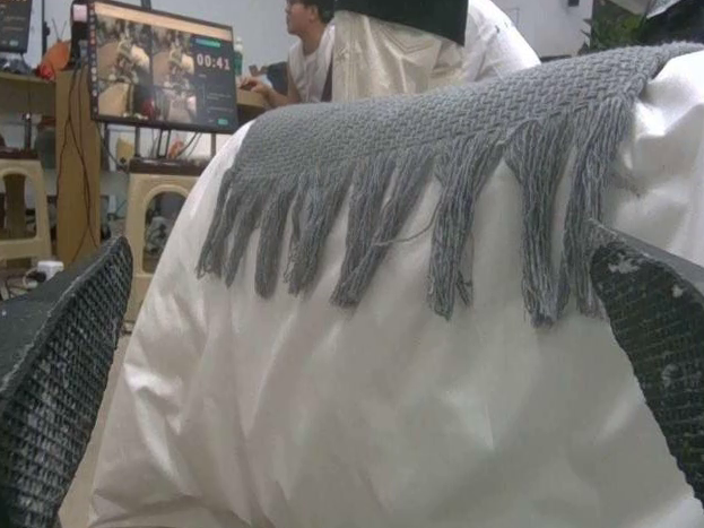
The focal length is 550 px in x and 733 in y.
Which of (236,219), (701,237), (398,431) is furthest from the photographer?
(236,219)

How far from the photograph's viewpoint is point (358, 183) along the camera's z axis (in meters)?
0.384

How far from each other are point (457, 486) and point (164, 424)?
0.325 metres

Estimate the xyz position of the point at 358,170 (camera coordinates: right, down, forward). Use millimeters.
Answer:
(4, -50, 387)

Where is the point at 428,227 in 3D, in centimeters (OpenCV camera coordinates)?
(4.6, -1.7, 33.7)

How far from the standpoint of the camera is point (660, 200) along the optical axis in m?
0.255

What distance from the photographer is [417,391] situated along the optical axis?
1.097 ft

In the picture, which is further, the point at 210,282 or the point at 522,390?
the point at 210,282

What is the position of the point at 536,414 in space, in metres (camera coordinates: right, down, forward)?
(0.092, 0.057, 0.287)

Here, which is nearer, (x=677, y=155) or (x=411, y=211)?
(x=677, y=155)

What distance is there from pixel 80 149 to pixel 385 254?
2.119 meters

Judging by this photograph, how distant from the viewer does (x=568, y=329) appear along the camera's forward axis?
28.2cm

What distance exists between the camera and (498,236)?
30.9cm

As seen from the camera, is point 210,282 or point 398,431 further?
point 210,282

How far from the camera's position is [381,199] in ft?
1.204

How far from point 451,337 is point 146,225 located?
5.671 feet

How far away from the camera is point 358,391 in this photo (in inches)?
14.35

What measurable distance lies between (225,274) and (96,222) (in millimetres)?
1852

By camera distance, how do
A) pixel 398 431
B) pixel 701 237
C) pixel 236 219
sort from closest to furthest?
pixel 701 237, pixel 398 431, pixel 236 219

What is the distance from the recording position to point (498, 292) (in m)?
0.307

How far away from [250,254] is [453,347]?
0.213 metres

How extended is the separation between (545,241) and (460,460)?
0.101 m

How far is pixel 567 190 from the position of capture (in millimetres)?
286
